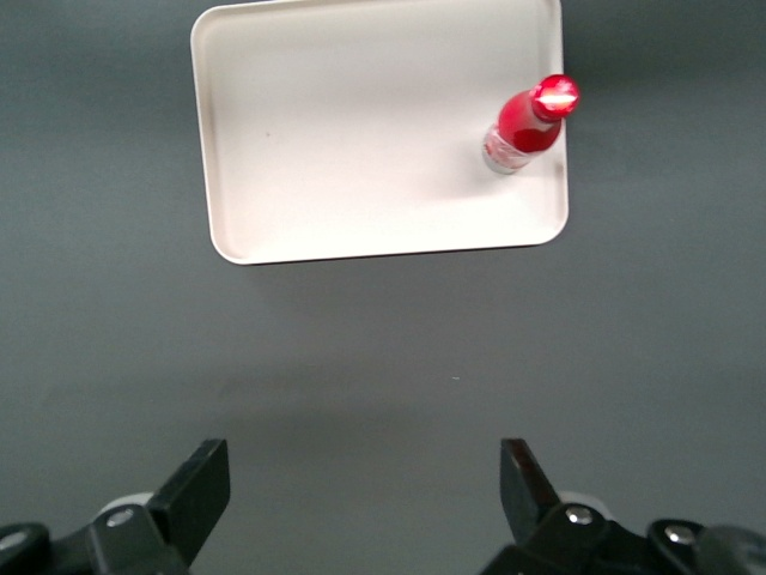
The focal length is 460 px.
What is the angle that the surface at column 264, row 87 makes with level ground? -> 0 degrees
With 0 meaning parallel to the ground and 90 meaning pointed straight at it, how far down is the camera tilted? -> 83 degrees
